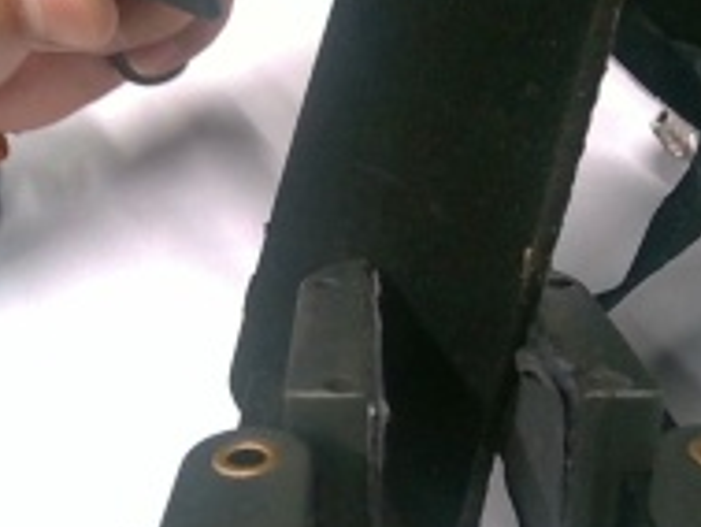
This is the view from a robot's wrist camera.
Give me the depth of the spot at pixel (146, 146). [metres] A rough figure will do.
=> It's roughly 0.28 m from the lens.
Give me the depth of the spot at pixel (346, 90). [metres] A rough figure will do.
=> It's roughly 0.10 m from the lens.
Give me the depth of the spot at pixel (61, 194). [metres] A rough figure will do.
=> It's roughly 0.28 m from the lens.
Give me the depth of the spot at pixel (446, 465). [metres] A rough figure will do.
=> It's roughly 0.09 m from the lens.
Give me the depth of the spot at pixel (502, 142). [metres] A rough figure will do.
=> It's roughly 0.08 m from the lens.
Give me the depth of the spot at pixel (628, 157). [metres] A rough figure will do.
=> It's roughly 0.19 m from the lens.
